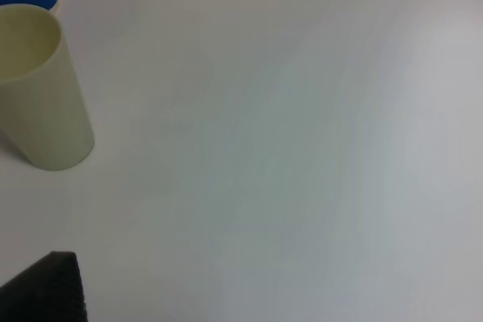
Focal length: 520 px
Q1. Before grasping the yellow-green cup at x=39, y=85, does the gripper need to go left?
A1. yes

Q2. Can you tell how far the yellow-green cup at x=39, y=85 is from the camera?
A2. 32.1cm

